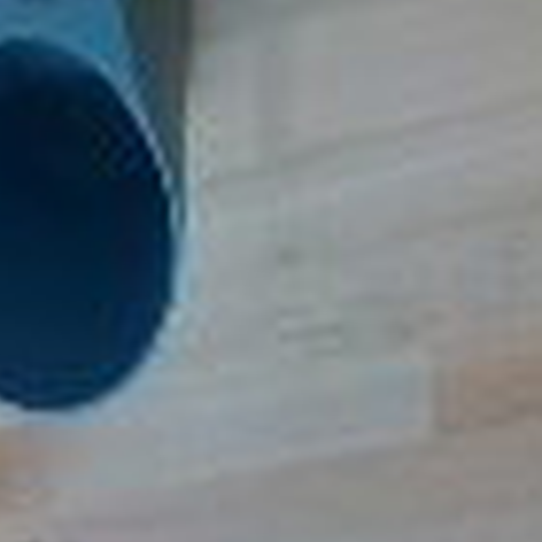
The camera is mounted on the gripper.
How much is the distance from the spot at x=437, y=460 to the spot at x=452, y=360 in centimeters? Approximately 3.7 cm
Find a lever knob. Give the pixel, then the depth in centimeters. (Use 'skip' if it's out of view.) skip
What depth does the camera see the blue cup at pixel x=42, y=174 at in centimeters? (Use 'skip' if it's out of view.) Approximately 33.7 cm
